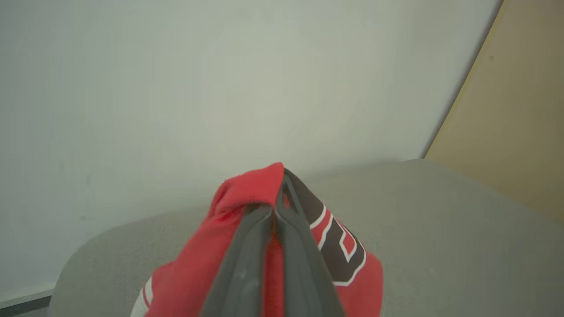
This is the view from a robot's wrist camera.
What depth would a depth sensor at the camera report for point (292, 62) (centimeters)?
39.0
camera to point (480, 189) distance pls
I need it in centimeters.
45.7
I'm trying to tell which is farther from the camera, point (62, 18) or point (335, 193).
point (335, 193)
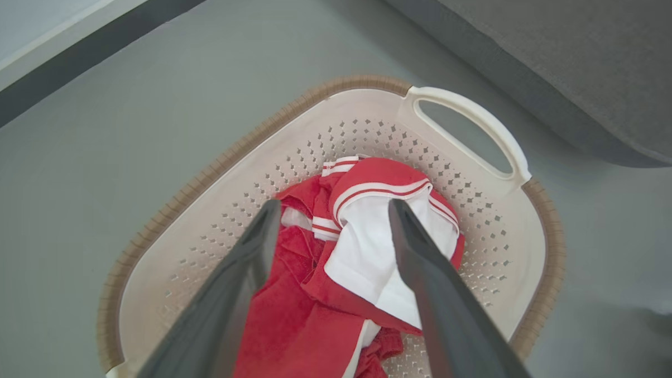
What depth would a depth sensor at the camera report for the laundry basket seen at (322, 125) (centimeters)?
27.3
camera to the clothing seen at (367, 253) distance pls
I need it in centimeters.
23.5
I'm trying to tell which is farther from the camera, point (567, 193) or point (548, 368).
point (567, 193)
